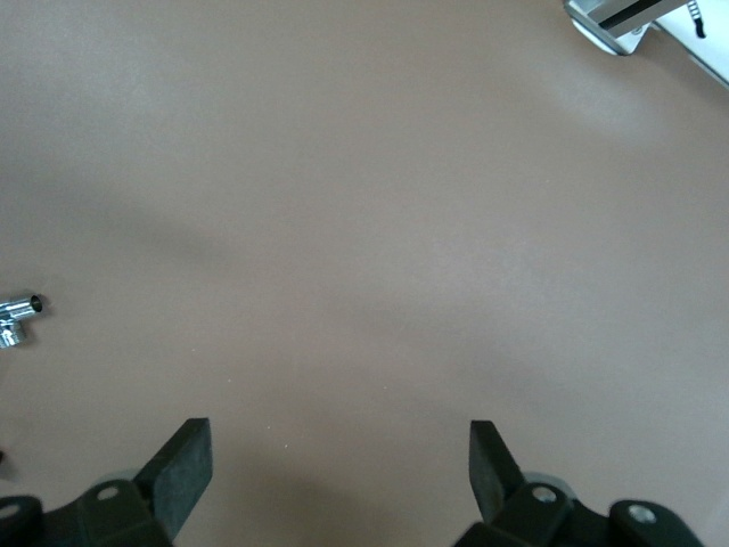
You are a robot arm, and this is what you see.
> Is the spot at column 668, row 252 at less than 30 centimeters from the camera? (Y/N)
N
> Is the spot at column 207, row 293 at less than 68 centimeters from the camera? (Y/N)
Y
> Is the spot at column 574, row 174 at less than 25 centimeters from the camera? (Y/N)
N
